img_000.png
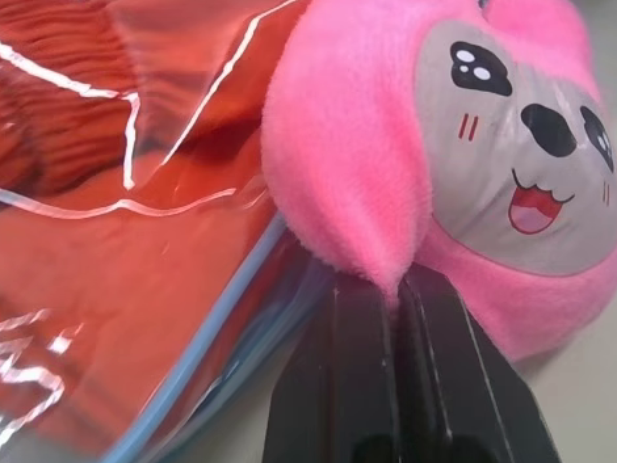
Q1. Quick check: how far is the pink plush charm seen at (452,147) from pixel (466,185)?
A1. roughly 0.9 centimetres

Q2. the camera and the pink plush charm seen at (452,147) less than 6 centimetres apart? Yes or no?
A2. no

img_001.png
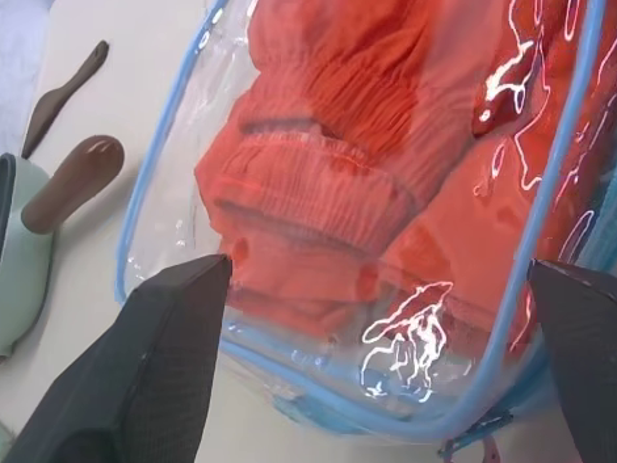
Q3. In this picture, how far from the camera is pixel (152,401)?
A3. roughly 6.6 centimetres

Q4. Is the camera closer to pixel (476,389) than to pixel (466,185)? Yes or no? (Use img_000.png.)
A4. yes

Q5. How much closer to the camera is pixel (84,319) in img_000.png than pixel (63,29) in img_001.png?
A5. 65.3 centimetres

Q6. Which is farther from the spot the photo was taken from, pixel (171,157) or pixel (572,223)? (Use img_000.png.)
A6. pixel (171,157)

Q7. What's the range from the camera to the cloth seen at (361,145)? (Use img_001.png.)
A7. roughly 15.1 centimetres

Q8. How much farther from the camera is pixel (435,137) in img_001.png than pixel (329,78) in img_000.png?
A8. 4.7 centimetres

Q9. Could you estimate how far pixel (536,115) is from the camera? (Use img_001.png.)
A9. roughly 11.9 centimetres

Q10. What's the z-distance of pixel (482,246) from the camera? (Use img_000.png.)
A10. roughly 10.3 centimetres

